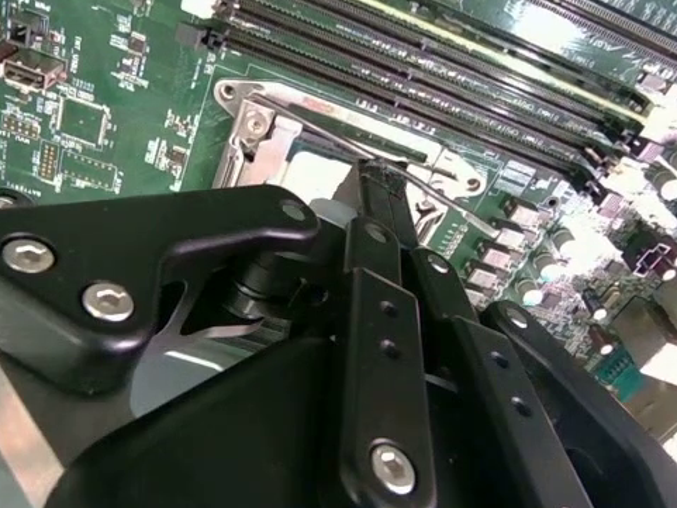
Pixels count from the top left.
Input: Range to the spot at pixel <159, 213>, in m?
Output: 0.09 m
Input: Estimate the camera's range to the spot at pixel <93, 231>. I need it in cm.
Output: 8 cm
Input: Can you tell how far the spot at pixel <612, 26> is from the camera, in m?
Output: 0.17 m
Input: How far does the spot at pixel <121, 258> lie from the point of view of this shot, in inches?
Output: 3 in
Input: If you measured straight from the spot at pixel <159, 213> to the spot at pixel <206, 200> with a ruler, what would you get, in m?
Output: 0.01 m
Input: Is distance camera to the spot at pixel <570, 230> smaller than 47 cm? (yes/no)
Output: yes
